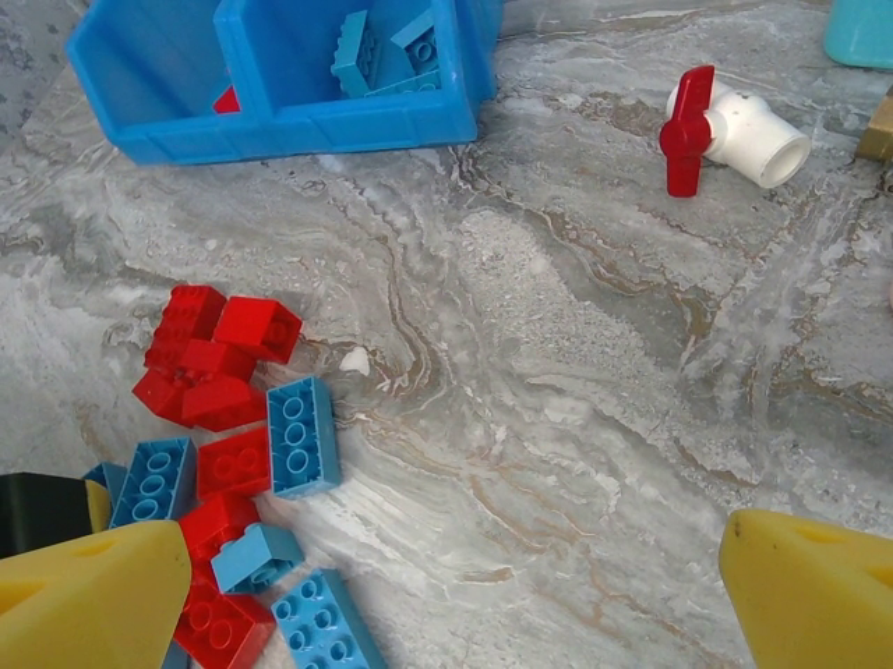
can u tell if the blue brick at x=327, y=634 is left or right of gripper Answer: left
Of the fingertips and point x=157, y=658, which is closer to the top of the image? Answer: The fingertips are closer to the top edge than point x=157, y=658.
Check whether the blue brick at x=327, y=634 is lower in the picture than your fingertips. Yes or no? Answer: Yes.
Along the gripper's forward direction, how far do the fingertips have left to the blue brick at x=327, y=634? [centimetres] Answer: About 10.4 cm, forward only.
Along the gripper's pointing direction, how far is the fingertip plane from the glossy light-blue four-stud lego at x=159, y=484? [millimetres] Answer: The glossy light-blue four-stud lego at x=159, y=484 is 182 mm ahead.
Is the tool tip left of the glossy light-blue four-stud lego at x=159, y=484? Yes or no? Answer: No.
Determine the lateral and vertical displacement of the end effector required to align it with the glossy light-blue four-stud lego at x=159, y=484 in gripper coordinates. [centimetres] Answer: In the gripper's own frame, pointing the fingers straight at the glossy light-blue four-stud lego at x=159, y=484 calls for a shift of 17.0 cm left and 14.4 cm down.
